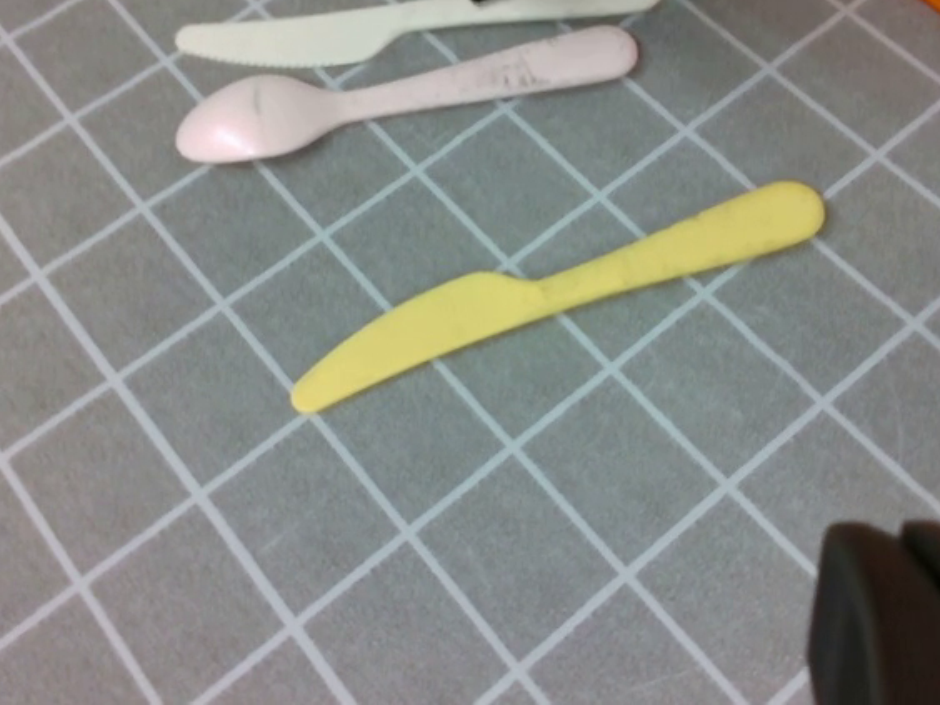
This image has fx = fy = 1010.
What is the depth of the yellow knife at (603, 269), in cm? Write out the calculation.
Physical span ~ 17.4 cm
Opposite edges: (305, 373), (818, 195)
Span in the image = sqrt((818 - 305)**2 + (373 - 195)**2) = 543 px
Depth = focal length * physical span / span in the image = 1010 * 17.4 / 543 = 32.4 cm
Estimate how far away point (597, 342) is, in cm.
31.6
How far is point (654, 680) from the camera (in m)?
0.27
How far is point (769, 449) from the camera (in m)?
0.30
